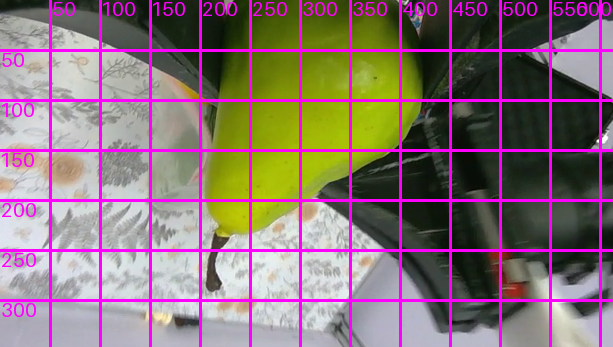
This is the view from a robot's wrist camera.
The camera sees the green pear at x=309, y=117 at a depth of 10.2 cm.
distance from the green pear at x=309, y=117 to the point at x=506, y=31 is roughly 4.9 cm
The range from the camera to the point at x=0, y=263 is 48.0 cm.
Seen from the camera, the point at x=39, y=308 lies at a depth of 53.2 cm.
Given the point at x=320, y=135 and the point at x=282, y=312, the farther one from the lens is the point at x=282, y=312.
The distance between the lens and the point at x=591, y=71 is 74.1 cm.
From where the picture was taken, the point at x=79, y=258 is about 52.3 cm away.
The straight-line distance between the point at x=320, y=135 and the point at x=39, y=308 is 58.2 cm.
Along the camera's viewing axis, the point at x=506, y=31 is 7.2 cm out.
